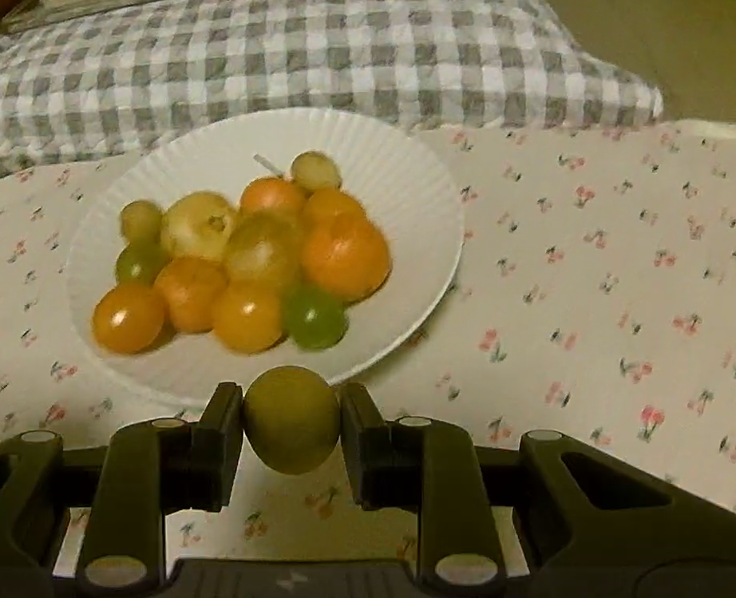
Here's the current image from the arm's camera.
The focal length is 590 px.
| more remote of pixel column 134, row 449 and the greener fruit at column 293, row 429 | the greener fruit at column 293, row 429 |
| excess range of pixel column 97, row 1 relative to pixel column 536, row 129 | 9.3 centimeters |
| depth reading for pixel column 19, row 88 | 40.2 centimeters |
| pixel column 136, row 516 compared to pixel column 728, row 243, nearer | pixel column 136, row 516 |
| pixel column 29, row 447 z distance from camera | 8.2 centimeters |
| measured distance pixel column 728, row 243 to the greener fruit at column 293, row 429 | 30.9 centimeters |
